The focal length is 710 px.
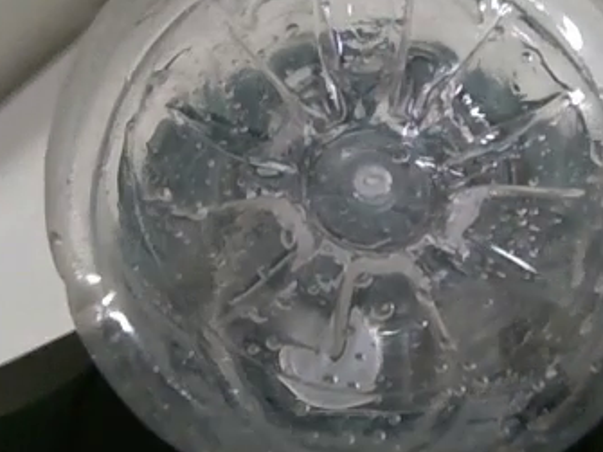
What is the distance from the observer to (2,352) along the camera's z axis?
0.728m

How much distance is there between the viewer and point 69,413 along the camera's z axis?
87mm

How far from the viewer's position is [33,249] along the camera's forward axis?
2.291 feet

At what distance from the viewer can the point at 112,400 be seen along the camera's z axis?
0.337ft

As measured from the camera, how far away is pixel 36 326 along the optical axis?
702 millimetres

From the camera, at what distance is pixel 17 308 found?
71.5cm

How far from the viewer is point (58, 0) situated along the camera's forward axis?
62.0 cm
